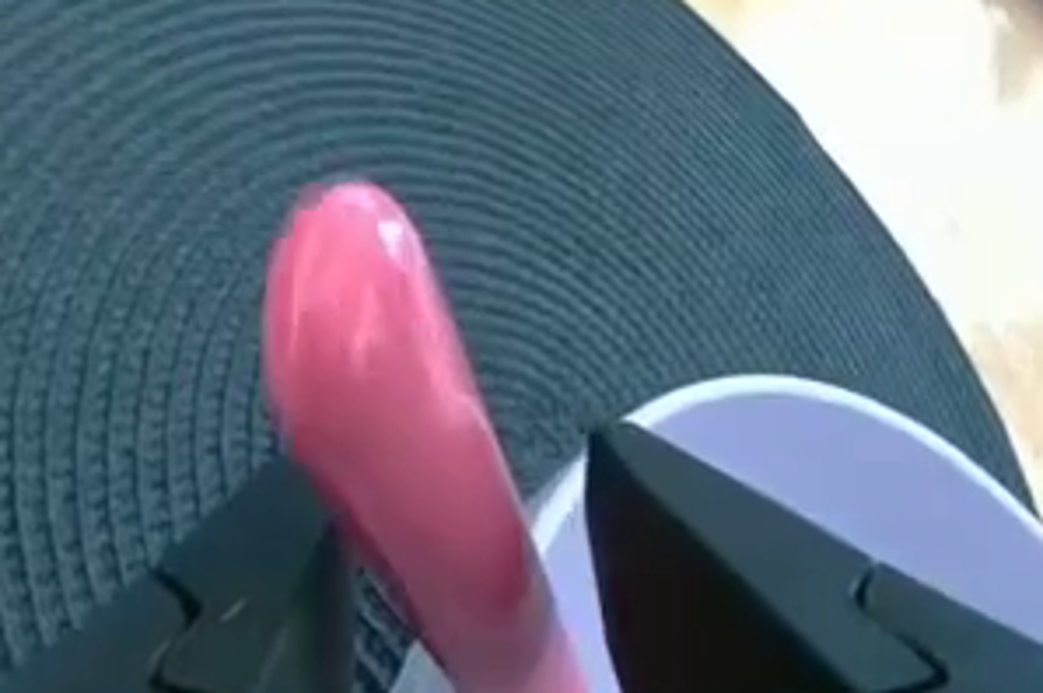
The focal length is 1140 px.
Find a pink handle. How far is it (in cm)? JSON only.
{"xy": [369, 379], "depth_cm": 7.3}
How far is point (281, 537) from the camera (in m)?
0.08
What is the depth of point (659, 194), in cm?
28.2
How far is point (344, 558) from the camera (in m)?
0.09
